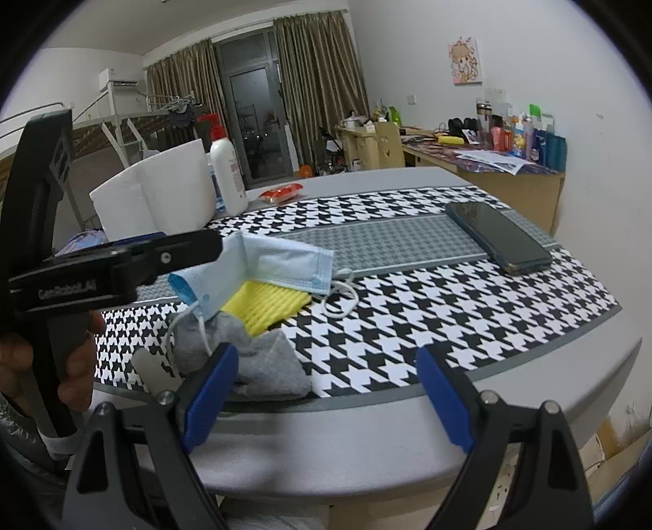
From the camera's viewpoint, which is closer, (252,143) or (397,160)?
(397,160)

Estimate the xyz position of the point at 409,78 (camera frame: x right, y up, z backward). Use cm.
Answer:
(73.2, 174.9, -158.7)

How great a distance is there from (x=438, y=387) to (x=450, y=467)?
59mm

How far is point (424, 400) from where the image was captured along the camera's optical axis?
127 millimetres

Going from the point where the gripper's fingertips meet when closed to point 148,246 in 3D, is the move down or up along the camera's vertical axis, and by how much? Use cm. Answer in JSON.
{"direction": "up", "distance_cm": 5.0}

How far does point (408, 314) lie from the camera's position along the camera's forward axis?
0.607 ft

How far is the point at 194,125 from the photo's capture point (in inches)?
101.87

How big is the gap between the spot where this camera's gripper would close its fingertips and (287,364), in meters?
0.026

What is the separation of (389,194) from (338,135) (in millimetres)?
3251

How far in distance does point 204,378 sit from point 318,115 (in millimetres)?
3876

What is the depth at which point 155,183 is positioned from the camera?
0.281m

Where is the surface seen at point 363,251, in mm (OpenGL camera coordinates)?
(40, 28, -267)

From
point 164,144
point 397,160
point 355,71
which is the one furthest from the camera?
point 164,144

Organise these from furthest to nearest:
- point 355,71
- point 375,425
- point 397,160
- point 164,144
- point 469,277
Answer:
point 164,144 → point 355,71 → point 397,160 → point 469,277 → point 375,425

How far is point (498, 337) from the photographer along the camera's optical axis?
0.487 feet

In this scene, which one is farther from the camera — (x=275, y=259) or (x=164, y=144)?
(x=164, y=144)

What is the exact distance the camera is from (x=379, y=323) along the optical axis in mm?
183

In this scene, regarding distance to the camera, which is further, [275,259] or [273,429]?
[275,259]

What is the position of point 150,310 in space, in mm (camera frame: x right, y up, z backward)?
(-206, -38, -237)

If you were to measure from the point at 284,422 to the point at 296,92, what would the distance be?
393.2 cm

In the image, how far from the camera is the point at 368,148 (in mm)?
1627

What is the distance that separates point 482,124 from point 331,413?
1.248 meters

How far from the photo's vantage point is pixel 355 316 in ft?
0.631

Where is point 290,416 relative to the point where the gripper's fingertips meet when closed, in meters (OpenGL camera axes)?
(-0.023, -0.046, -0.003)

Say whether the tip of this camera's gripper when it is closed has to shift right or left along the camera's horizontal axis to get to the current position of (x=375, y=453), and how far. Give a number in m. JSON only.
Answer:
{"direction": "right", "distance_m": 0.025}

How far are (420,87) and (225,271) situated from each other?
2.194m

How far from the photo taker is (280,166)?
146.81 inches
